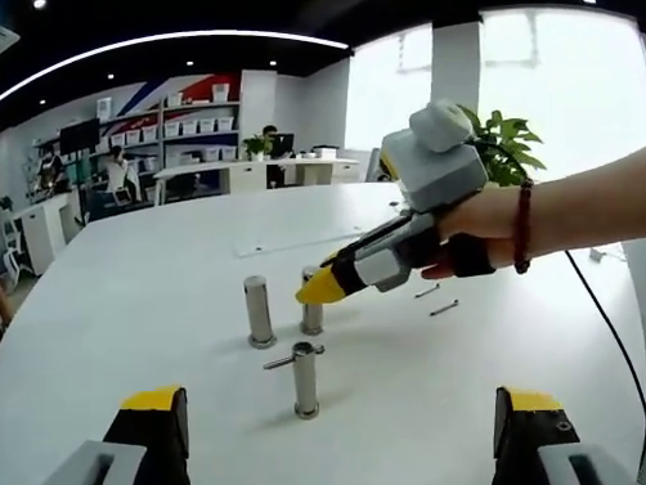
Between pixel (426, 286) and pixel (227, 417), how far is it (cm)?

29.5

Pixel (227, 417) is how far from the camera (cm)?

15.8

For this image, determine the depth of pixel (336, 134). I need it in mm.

4602

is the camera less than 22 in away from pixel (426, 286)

yes

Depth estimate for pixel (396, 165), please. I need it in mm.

195

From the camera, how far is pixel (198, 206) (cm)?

80.7

